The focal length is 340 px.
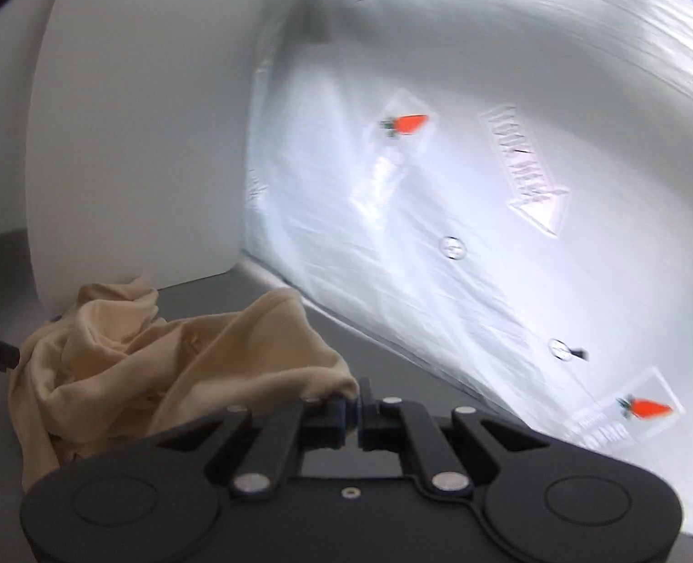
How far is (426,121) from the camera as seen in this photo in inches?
15.92

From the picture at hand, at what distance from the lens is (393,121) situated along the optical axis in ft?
1.434

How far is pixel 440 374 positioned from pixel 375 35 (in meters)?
0.529

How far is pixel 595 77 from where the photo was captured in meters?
0.246

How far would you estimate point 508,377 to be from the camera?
0.413m

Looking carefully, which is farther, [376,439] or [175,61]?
[175,61]

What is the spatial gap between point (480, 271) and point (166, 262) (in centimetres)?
46.8

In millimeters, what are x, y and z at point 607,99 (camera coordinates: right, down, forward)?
(277, -202, 244)

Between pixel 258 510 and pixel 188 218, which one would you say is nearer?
pixel 258 510

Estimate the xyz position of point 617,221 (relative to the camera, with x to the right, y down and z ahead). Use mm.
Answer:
(281, -68, 268)

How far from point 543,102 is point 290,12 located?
0.509 metres

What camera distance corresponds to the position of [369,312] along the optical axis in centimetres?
54.4

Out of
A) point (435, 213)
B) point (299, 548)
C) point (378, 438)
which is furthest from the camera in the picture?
point (435, 213)

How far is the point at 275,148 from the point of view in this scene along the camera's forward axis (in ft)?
1.848

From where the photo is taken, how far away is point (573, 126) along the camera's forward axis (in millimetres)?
280

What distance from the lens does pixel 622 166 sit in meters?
0.252

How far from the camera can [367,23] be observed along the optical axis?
1.385 feet

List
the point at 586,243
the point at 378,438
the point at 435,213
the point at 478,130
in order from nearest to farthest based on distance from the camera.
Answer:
the point at 378,438 < the point at 586,243 < the point at 478,130 < the point at 435,213

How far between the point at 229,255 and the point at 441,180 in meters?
0.393

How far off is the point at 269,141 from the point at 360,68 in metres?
0.209

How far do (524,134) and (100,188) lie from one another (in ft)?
1.790

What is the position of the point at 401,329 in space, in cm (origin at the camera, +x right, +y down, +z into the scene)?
(8.6, 7.4, 52.3)

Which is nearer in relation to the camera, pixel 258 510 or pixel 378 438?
pixel 258 510
